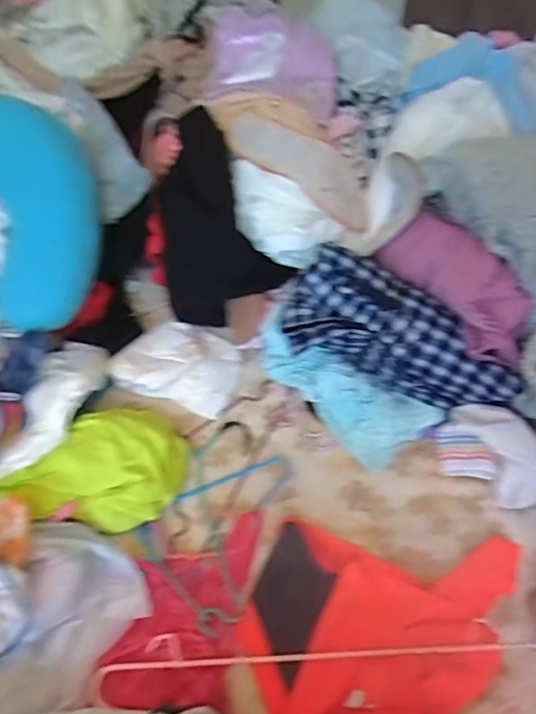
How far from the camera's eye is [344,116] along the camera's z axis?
2.618 ft

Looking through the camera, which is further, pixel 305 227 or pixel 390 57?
pixel 390 57

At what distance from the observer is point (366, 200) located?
73.8 centimetres

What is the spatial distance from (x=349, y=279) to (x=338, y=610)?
13.87 inches

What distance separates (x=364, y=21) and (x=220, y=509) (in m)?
0.896

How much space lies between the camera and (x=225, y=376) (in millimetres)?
685

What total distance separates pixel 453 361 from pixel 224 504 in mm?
308

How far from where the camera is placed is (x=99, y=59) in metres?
0.749

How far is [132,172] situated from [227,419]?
0.338m

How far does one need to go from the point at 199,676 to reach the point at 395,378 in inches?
14.67

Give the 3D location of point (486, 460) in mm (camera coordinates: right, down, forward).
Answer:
(254, 121, 595)

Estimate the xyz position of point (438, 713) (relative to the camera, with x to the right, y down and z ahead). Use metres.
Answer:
(0.160, 0.335, 0.470)

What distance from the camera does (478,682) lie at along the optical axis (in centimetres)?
47.9

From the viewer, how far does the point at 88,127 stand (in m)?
0.679

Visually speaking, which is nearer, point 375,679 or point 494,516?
point 375,679

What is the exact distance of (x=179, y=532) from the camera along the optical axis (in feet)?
1.919

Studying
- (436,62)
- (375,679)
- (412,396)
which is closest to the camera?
(375,679)

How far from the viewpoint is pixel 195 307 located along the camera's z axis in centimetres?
71.8

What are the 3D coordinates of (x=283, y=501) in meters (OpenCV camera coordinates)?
(0.018, 0.170, 0.600)

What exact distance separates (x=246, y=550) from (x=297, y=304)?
282 mm

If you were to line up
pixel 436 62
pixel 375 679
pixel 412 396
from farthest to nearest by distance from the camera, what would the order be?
pixel 436 62 → pixel 412 396 → pixel 375 679

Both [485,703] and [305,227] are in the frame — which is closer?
[485,703]

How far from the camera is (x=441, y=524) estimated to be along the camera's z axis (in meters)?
0.581
